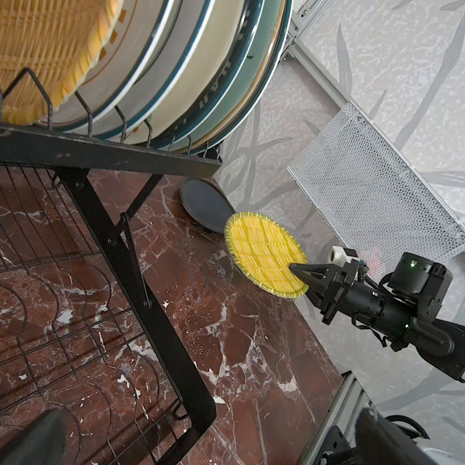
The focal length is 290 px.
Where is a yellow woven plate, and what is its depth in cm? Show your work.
Pixel: (264, 248)
Endpoints: (230, 217), (305, 292)
Size in the image = √((305 - 230)² + (292 - 217)²) = 106 px
Physical size ≈ 18.1 cm
Depth = focal length × physical size / size in the image = 290 × 18.1 / 106 = 49.5 cm
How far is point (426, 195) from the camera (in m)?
0.60
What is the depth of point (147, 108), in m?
0.17
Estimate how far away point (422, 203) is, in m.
0.60
